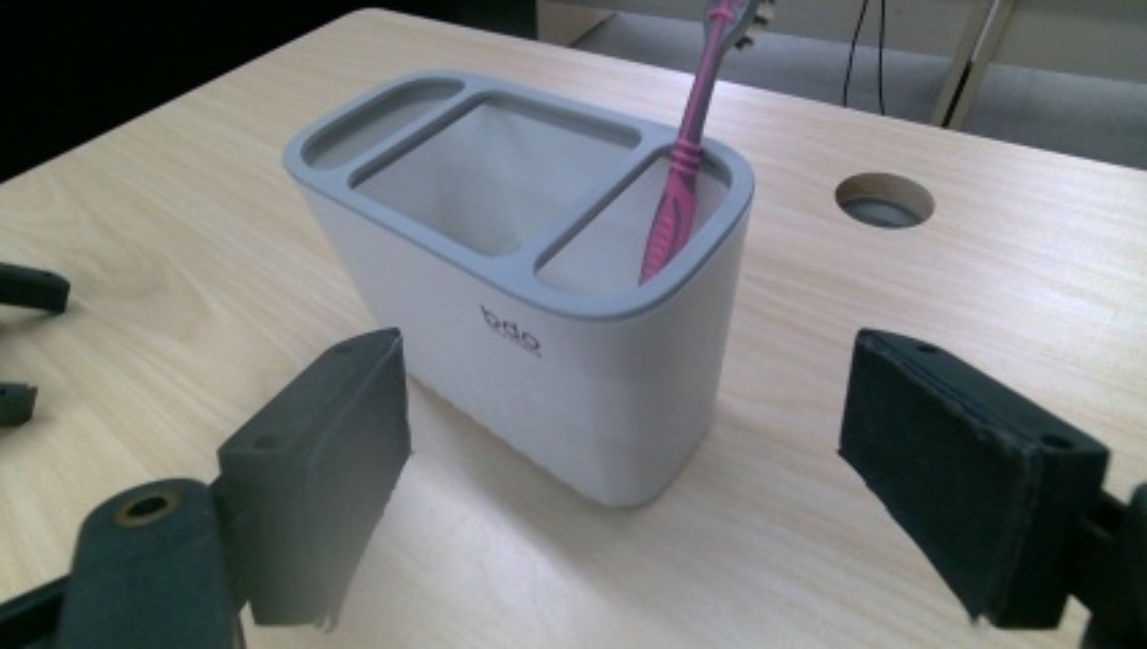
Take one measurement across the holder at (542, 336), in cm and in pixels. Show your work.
Physical size ~ 12.3 cm
Opposite edges: (472, 413), (540, 93)
Size in the image = sqrt((540 - 472)**2 + (413 - 93)**2) = 327 px
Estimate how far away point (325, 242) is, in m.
0.348
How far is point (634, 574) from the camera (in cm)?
20.4
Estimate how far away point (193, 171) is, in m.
0.425
